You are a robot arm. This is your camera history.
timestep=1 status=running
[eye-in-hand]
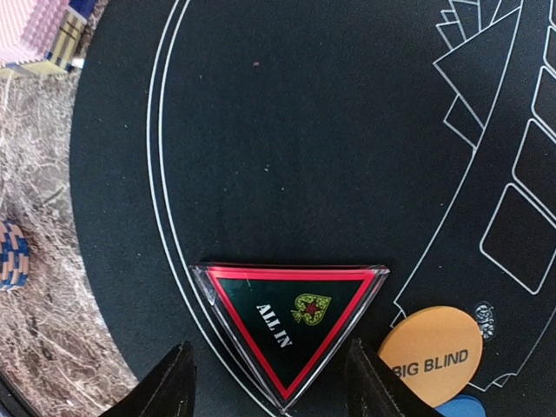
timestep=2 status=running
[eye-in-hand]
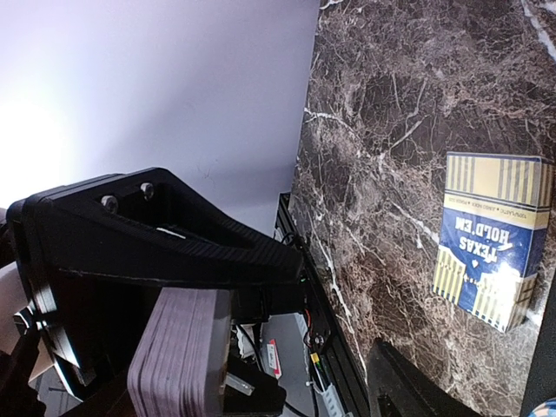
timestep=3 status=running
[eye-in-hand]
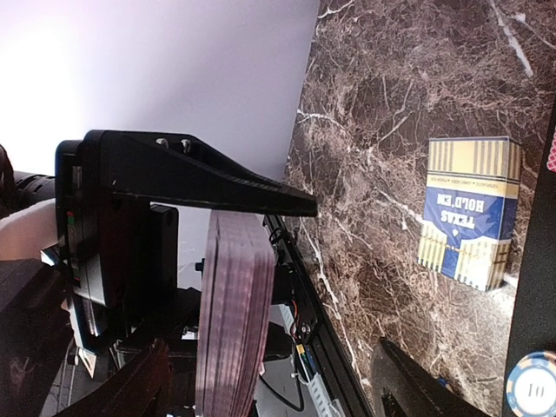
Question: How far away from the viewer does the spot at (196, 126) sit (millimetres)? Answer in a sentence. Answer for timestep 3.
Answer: The spot at (196, 126) appears at a camera distance of 497 mm.

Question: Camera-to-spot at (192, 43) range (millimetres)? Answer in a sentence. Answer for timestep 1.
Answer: Measured from the camera, the spot at (192, 43) is 110 mm away.

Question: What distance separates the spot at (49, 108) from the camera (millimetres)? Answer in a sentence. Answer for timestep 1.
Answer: The camera is separated from the spot at (49, 108) by 121 mm.

